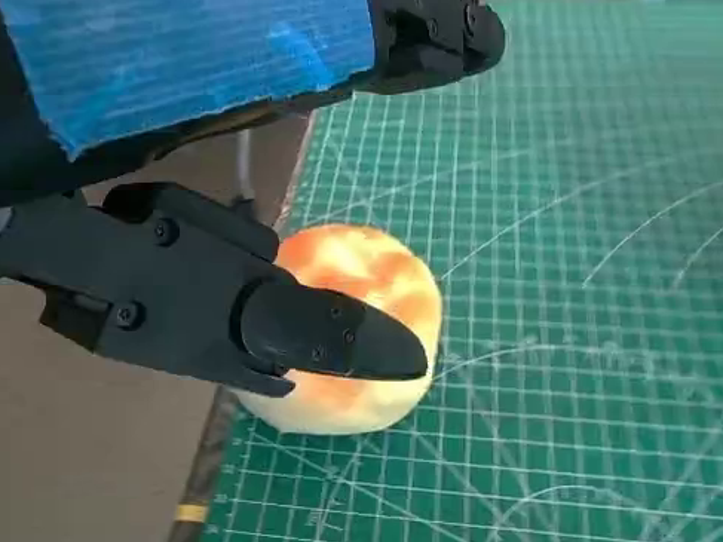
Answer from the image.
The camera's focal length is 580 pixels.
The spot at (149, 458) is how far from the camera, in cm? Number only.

22.0

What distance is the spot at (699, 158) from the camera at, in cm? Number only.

28.8

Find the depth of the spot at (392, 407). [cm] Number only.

18.9

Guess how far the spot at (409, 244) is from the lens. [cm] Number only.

26.7

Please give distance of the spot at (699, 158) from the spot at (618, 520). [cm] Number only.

19.1

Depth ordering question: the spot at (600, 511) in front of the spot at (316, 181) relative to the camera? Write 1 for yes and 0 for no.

1

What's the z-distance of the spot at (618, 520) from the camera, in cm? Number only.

19.5

